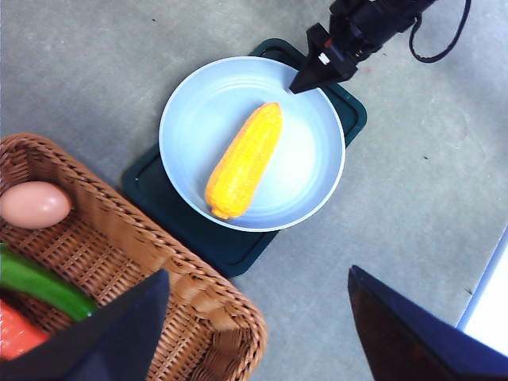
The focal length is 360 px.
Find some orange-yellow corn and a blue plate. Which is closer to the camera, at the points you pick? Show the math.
Orange-yellow corn: at (236, 175), depth ≈ 36.4 cm
Blue plate: at (210, 105), depth ≈ 42.3 cm
Depths: 36.4 < 42.3
Closer: orange-yellow corn
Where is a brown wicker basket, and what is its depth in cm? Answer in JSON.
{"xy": [106, 246], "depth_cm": 35.9}
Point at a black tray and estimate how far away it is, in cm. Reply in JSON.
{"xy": [230, 249], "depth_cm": 38.1}
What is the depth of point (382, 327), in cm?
9.4
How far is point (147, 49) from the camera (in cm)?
43.8
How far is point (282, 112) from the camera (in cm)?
43.5
